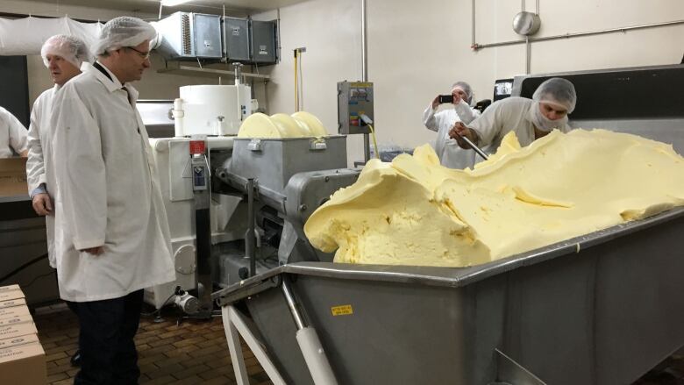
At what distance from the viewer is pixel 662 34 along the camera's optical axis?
10.3 ft

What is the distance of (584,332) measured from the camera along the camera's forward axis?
1.08m

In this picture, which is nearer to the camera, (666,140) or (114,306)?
(114,306)

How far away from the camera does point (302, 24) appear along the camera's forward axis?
227 inches

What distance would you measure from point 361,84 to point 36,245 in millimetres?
2215

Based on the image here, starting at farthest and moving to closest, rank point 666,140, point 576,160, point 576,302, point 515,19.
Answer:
point 515,19 > point 666,140 > point 576,160 > point 576,302

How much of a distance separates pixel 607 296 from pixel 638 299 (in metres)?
0.18

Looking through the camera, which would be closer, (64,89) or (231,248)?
(64,89)

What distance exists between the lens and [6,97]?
5129mm

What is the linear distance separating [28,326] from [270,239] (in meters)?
1.58

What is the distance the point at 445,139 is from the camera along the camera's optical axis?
388 cm

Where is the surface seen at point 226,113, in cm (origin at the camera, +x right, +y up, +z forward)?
(-73, 50, 341)

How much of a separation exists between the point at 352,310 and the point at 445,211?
0.28m

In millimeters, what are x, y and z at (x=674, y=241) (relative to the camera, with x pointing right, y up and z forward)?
(877, -129, 1410)

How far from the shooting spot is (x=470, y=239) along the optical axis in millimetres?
1058

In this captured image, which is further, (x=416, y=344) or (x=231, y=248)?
(x=231, y=248)

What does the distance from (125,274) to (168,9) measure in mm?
5104

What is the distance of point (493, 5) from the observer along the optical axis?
157 inches

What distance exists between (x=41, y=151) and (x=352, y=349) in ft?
5.90

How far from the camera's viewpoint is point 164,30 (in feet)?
17.9

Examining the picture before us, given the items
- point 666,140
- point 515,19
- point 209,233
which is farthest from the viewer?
point 515,19

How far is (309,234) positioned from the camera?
1320mm

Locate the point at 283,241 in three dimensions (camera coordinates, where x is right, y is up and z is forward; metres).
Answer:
(-0.27, -0.22, 2.44)
